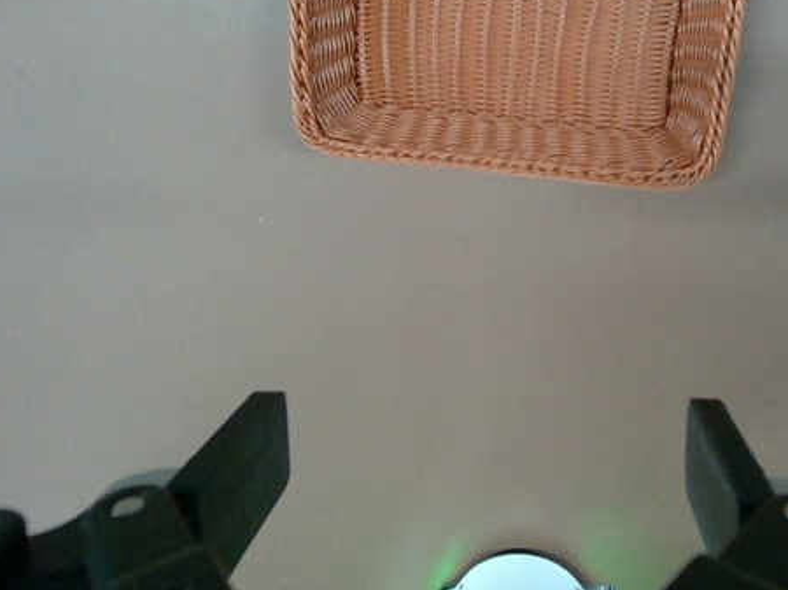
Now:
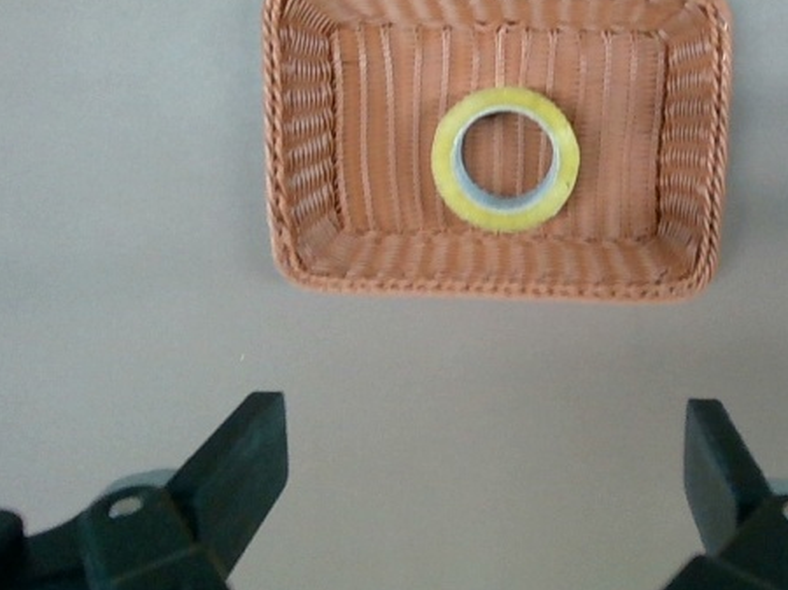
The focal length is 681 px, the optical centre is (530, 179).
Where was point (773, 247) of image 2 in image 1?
[777, 147]
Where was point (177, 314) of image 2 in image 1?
[203, 174]
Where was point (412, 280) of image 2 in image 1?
[425, 152]
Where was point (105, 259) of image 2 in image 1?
[136, 118]
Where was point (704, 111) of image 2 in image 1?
[721, 3]
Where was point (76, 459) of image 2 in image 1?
[109, 303]
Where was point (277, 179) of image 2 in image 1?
[300, 44]
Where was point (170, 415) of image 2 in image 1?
[195, 269]
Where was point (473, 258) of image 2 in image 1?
[485, 135]
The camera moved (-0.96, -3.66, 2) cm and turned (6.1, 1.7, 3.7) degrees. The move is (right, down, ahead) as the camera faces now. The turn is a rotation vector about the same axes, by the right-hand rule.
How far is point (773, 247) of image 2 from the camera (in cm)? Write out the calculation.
Match in image 1: (777, 147)
Lens distortion: small
Without the rotation = (777, 147) rotated by (-6.1, -1.7, -3.7) degrees = (754, 204)
Shift in y = 204 − 247 = -43 px
Pixels from centre = 204 − 179 = 25 px
Depth = (focal length × move down − pixels from centre × move ahead) ÷ shift = (681 × (-3.66) − 25 × 2) ÷ (-43) = (-2492.46 − 50) ÷ (-43) = -2542.46 ÷ (-43) = 59.1 cm
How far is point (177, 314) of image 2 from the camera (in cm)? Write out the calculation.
Match in image 1: (203, 174)
Lens distortion: small
Without the rotation = (203, 174) rotated by (-6.1, -1.7, -3.7) degrees = (178, 269)
Shift in y = 269 − 314 = -45 px
Pixels from centre = 269 − 179 = 90 px
Depth = (focal length × move down − pixels from centre × move ahead) ÷ shift = (681 × (-3.66) − 90 × 2) ÷ (-45) = (-2492.46 − 180) ÷ (-45) = -2672.46 ÷ (-45) = 59.4 cm
